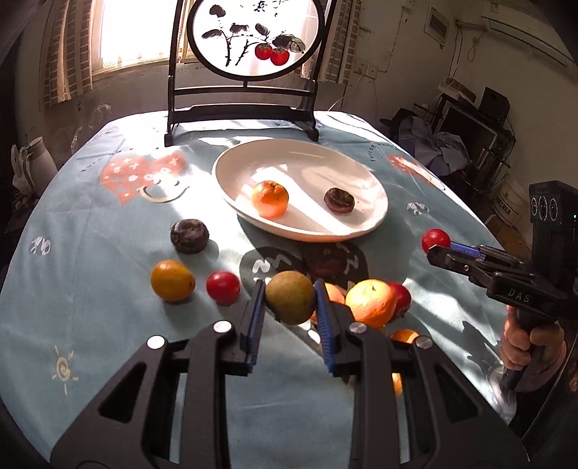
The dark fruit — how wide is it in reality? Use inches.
1.7 inches.
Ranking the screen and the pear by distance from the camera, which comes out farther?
The screen.
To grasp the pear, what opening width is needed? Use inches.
1.0 inches.
